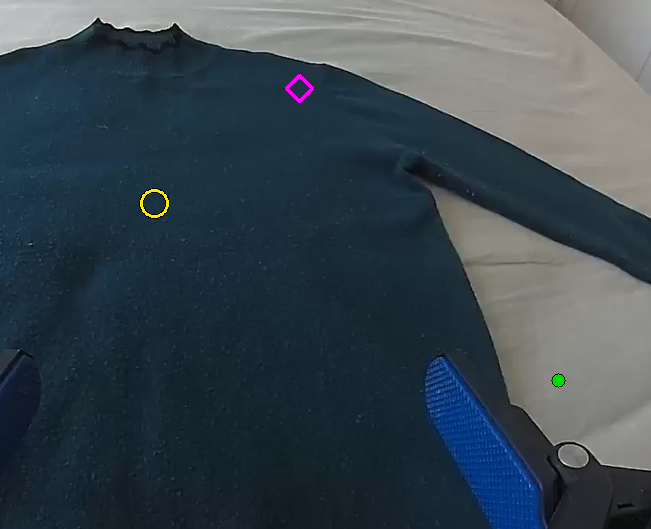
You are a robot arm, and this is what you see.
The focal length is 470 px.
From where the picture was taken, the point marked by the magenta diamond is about 0.491 metres away.
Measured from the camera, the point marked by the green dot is 0.353 metres away.
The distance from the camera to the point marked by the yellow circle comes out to 0.353 metres.
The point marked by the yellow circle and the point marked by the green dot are 0.356 metres apart.
